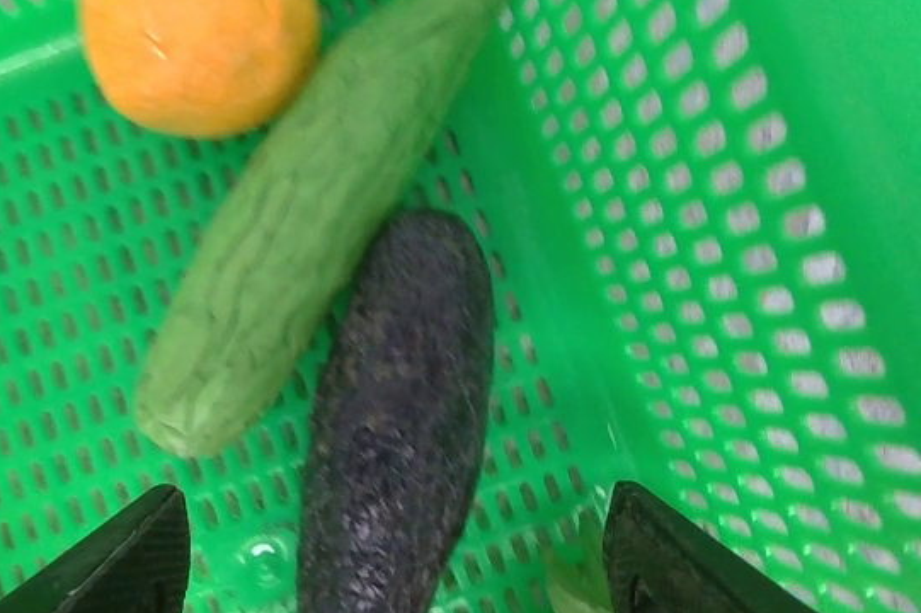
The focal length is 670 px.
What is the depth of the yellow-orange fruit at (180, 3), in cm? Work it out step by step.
True size: about 5.0 cm
Edges: (79, 3), (315, 3)
Apparent size = 315 - 79 = 236 px
Distance = focal length * true size / apparent size = 670 * 5.0 / 236 = 14.2 cm
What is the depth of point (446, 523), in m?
0.143
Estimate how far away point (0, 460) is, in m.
0.175
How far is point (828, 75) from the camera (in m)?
0.088
